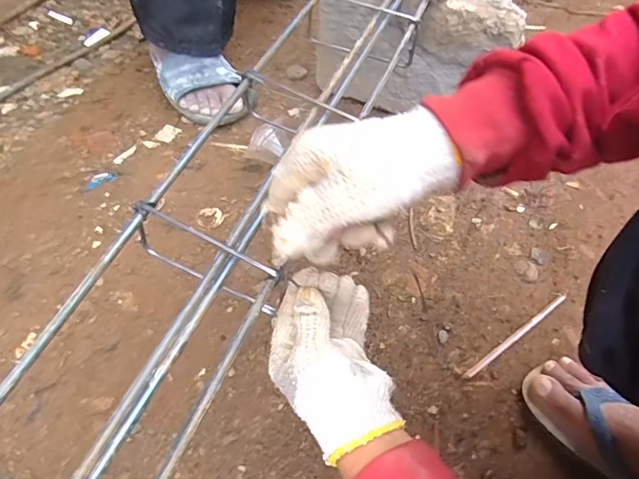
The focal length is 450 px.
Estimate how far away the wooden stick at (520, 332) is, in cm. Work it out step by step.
Endpoints: (464, 379), (566, 296)
Real size ≈ 15.8 cm
Size in the image = sqrt((566 - 464)^2 + (379 - 296)^2) = 132 px
Distance = focal length * real size / size in the image = 450 * 15.8 / 132 = 53.9 cm
